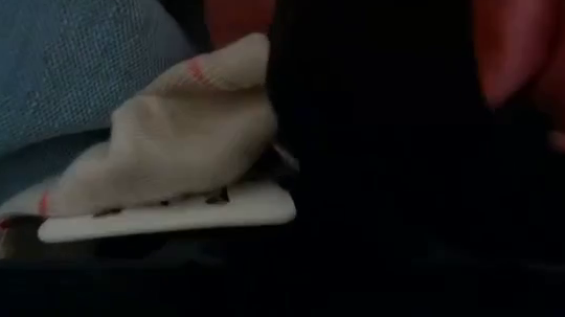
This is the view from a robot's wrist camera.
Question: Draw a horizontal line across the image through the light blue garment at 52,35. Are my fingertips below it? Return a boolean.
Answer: True.

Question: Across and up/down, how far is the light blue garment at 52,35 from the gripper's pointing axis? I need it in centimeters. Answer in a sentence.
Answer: To center the light blue garment at 52,35 on the tool axis, the gripper moves 8.0 cm to the left and 4.8 cm up.

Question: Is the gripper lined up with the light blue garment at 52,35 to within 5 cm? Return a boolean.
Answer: false

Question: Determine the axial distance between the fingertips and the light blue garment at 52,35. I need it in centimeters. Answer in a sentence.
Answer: The light blue garment at 52,35 lies ahead of the gripper tips, along the gripper axis, by 1.9 cm.

